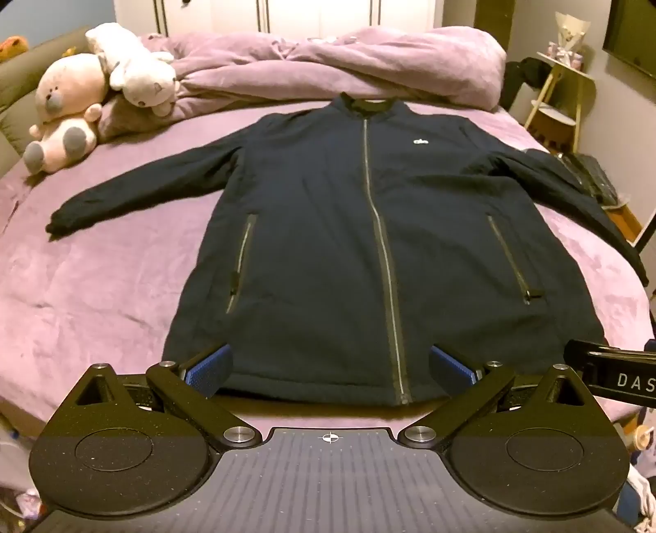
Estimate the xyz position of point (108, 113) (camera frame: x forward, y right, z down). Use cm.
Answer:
(69.5, -70.6, -50.5)

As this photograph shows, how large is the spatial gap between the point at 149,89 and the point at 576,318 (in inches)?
40.33

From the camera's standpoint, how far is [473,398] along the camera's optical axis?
73mm

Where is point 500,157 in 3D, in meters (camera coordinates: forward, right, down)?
(0.478, 0.323, -0.212)

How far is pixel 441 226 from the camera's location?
1.301 feet

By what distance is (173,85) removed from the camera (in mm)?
682

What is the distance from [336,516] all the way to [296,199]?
0.43 m

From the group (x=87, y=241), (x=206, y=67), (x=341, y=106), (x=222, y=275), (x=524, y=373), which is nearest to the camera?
(x=524, y=373)

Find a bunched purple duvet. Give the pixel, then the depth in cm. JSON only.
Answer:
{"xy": [328, 66], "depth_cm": 73.9}

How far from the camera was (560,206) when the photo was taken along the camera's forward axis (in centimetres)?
43.6

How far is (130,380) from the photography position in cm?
8.0

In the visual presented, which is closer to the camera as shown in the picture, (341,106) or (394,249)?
(394,249)

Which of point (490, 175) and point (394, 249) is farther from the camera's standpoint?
point (490, 175)

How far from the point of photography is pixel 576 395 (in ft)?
0.21

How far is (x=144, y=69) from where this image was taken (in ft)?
1.94

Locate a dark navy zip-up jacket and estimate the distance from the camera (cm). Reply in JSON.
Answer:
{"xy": [328, 230], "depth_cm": 39.6}

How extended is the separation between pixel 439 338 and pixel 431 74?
0.75 meters

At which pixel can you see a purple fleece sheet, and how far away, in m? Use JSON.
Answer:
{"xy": [103, 279], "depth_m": 0.372}

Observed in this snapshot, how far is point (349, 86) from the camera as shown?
2.461 ft

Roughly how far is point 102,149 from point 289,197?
772 mm
